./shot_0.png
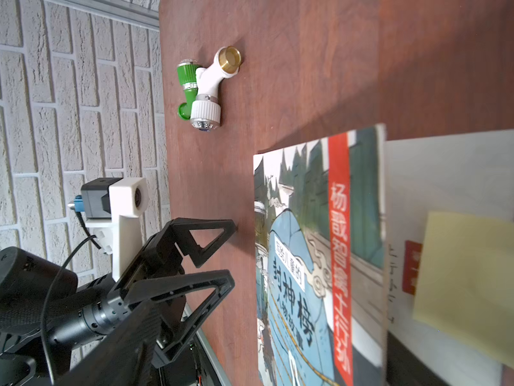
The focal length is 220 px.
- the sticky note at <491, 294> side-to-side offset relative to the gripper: Right 0.10 m.
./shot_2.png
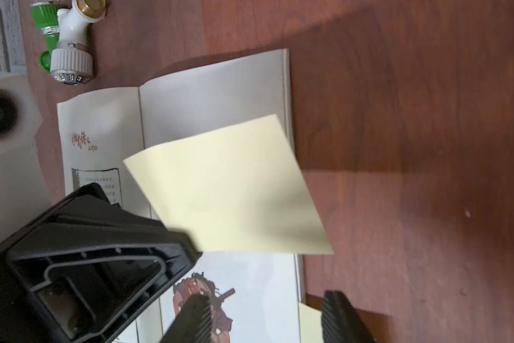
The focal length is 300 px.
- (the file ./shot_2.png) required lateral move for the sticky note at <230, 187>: Left.
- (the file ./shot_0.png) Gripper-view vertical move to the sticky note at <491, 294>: Up.
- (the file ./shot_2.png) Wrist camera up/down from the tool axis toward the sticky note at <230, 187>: Up.
